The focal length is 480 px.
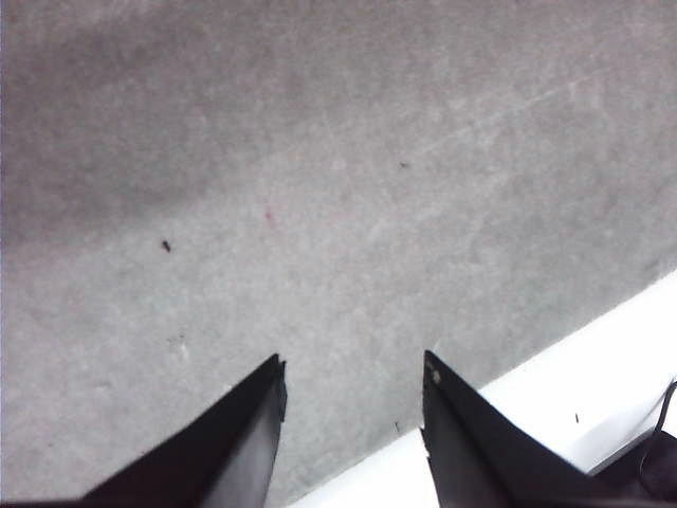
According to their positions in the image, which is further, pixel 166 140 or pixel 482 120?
pixel 482 120

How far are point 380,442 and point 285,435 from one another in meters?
0.06

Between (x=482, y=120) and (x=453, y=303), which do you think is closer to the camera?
(x=482, y=120)

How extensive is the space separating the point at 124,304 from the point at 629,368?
314mm

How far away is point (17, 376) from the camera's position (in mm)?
188

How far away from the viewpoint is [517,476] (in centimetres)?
7.4

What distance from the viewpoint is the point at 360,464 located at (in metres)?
0.26

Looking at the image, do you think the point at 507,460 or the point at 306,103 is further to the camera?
the point at 306,103

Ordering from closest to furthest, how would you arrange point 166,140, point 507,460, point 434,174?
1. point 507,460
2. point 166,140
3. point 434,174

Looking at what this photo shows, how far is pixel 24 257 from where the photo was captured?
17.9 centimetres

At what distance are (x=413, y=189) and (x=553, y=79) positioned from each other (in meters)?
0.10

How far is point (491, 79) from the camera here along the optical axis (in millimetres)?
234

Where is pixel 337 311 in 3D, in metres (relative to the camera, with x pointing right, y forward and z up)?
(-0.007, 0.234, -0.029)

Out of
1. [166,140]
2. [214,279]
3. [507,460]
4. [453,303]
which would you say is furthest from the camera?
[453,303]

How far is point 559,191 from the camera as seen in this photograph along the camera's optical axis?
0.27 meters

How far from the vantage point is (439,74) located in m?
0.22

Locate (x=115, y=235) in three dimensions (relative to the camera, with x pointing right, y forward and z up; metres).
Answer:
(-0.093, 0.189, 0.007)

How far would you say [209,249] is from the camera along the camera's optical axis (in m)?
0.20

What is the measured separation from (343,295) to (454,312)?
6.7 cm

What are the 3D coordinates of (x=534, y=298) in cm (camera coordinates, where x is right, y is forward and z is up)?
(10.6, 28.0, -2.7)

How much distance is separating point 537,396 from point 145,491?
27.8cm

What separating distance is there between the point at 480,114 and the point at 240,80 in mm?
117

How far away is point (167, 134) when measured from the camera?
0.614 ft
